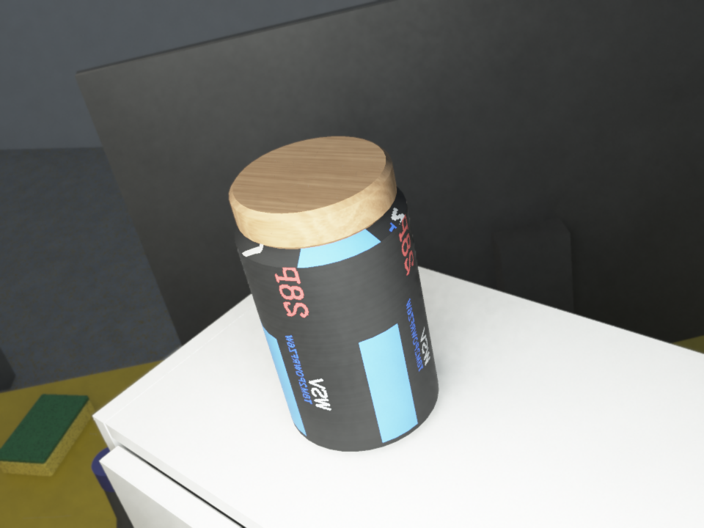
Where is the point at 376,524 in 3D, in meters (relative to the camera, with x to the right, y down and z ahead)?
(0.010, 0.101, 0.315)

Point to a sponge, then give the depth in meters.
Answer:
[45, 434], 0.932 meters

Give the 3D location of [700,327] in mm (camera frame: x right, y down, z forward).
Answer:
(312, 57, 726)

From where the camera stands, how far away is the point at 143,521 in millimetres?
401

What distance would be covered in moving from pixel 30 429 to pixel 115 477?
62.0cm

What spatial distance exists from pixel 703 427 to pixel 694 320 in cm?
42.9

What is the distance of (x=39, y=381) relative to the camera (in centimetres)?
251.5

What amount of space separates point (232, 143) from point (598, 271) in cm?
32.2

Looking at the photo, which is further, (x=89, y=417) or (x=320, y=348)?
(x=89, y=417)

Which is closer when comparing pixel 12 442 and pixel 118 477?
pixel 118 477

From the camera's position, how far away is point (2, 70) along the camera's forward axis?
12.943 ft

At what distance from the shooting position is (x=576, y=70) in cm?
57.8

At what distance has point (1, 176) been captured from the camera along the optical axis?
3.960 metres

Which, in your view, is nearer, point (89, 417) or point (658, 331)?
point (658, 331)

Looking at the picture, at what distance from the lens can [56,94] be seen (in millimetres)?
3920

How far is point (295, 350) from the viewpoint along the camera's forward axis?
31.6 cm

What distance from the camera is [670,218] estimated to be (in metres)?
0.658
